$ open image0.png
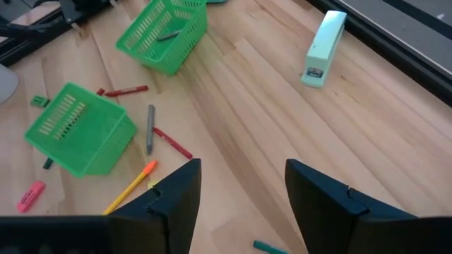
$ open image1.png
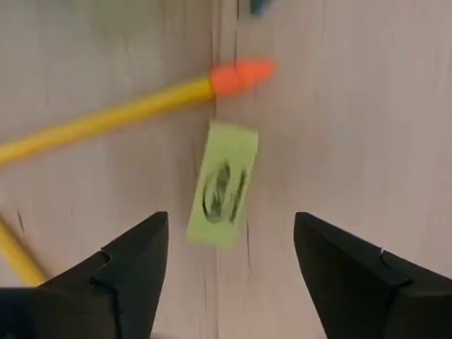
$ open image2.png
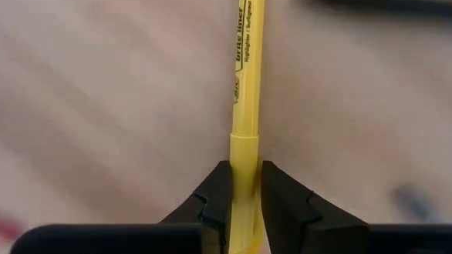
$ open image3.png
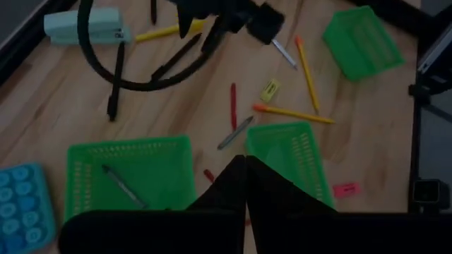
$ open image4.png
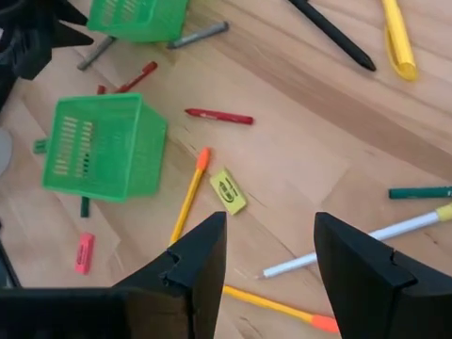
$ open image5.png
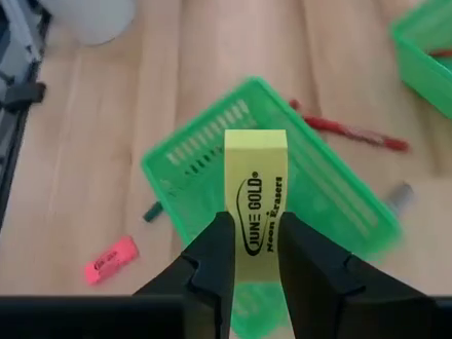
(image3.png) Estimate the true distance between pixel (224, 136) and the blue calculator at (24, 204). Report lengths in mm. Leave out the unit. 281
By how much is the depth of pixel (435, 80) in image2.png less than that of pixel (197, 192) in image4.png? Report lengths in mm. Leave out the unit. 236
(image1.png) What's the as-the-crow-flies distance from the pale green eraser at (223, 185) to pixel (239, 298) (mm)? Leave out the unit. 58
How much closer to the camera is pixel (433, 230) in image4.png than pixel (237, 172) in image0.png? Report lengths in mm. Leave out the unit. 100
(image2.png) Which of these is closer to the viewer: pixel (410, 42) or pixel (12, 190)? pixel (410, 42)
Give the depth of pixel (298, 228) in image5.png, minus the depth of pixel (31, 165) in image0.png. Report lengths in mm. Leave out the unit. -313
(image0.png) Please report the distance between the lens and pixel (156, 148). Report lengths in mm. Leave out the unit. 360
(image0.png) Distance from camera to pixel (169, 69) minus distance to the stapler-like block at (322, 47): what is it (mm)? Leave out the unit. 88
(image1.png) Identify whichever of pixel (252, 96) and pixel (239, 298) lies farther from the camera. pixel (239, 298)
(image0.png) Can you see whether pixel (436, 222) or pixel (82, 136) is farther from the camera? pixel (82, 136)
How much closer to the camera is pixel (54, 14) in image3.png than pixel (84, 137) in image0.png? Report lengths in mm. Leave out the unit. 55
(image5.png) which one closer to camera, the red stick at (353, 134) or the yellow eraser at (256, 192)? yellow eraser
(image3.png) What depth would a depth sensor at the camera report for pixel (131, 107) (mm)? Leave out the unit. 372
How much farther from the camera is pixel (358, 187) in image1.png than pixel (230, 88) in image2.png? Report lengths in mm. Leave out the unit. 27
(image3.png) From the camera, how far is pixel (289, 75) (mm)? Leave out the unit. 466
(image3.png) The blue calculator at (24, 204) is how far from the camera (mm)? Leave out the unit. 278
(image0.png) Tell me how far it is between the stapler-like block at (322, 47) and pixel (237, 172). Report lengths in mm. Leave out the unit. 205
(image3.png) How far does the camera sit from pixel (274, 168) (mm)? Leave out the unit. 399
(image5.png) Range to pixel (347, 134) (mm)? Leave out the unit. 273
